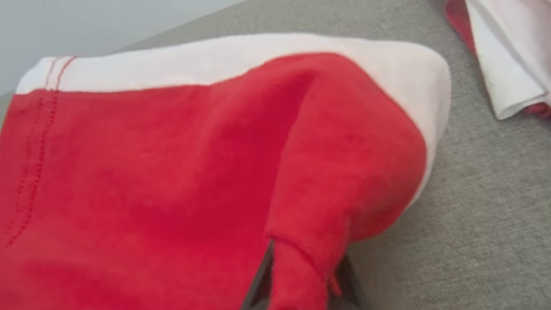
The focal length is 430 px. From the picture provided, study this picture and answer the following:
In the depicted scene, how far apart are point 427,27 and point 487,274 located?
14.1 cm

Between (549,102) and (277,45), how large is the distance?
0.313 ft

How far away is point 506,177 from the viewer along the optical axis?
0.138 meters

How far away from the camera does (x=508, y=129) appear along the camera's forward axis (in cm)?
15.1

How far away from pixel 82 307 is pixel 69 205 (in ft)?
0.117

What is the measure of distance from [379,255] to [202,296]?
0.186 ft

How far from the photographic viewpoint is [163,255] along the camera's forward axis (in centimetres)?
12.1

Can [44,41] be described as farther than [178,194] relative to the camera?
Yes

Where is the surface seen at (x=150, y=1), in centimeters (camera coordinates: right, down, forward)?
(-14.3, -17.7, 52.6)

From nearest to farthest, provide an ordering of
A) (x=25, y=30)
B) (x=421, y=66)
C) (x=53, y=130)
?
(x=421, y=66), (x=53, y=130), (x=25, y=30)

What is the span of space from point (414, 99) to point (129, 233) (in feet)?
0.286

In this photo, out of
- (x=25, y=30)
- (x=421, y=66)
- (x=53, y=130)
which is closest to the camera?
(x=421, y=66)

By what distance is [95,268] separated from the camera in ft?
0.397

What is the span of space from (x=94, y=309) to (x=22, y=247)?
0.038 meters

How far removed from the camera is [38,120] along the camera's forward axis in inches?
5.78

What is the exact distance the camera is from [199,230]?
4.62 inches

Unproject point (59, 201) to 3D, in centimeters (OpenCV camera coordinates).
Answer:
(-6.7, 1.5, 13.9)

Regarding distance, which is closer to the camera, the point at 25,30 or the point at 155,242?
the point at 155,242

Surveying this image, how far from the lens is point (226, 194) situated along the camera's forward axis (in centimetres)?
11.4

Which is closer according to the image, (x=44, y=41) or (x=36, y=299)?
(x=36, y=299)

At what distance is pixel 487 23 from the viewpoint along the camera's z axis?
16.4 cm

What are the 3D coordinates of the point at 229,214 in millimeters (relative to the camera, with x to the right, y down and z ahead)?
(-12, 16, 114)

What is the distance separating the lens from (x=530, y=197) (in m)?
0.130
